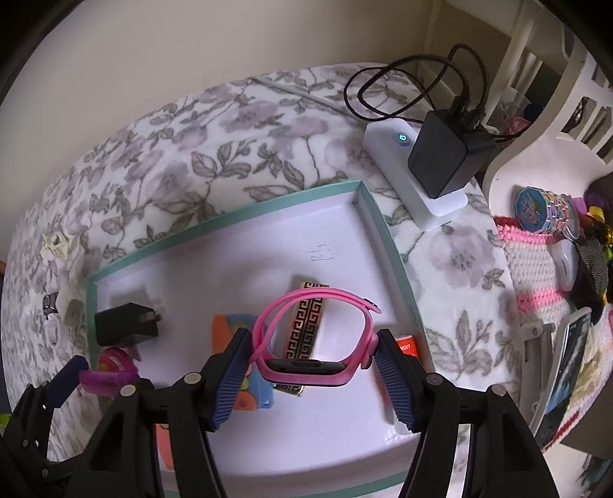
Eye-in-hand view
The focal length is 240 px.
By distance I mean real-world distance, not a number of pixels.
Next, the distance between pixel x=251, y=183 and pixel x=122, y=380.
approx. 218 mm
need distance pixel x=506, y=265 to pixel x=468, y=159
approx. 133 mm
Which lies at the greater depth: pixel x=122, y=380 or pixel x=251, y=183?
pixel x=251, y=183
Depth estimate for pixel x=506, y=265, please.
approx. 178 mm
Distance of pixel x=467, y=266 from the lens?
approx. 180 mm
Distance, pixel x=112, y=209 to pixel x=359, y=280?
approx. 319 mm
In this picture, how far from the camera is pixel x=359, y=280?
approx. 180 mm
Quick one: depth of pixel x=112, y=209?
approx. 224 mm
